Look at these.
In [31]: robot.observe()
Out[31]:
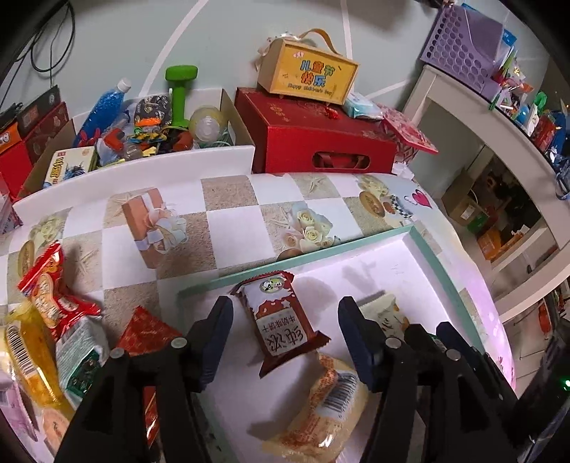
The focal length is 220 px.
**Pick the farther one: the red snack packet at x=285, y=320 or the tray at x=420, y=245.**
tray

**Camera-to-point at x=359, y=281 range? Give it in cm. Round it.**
23

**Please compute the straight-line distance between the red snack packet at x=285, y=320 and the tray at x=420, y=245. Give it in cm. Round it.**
22

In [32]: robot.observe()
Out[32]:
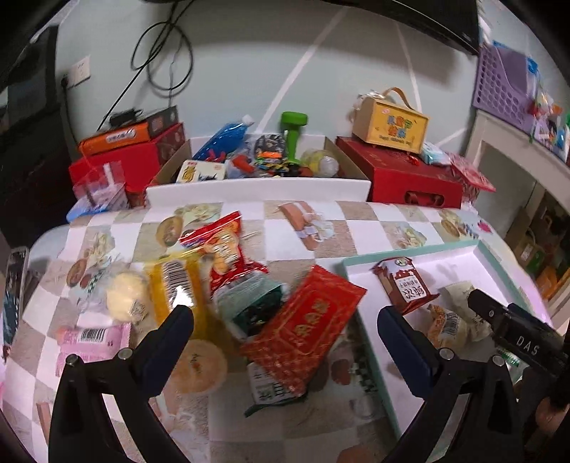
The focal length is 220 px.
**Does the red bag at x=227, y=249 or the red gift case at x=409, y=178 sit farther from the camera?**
red gift case

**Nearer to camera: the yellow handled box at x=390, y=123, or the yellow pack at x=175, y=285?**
yellow pack

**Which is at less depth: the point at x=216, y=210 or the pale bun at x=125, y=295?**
pale bun at x=125, y=295

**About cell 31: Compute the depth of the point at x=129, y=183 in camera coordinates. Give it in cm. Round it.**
22

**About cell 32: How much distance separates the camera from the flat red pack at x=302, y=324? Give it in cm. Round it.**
17

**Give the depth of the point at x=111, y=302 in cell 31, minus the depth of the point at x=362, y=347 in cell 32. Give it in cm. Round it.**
-4

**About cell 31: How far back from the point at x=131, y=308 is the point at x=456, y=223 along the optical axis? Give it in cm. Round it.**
115

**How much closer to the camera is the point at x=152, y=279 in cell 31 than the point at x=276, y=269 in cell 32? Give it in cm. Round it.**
8

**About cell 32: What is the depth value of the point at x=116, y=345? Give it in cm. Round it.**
14

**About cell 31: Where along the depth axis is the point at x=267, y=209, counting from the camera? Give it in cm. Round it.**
25

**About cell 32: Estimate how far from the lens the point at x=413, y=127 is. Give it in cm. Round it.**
49

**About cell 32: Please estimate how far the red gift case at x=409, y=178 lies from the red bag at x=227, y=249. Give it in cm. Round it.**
45

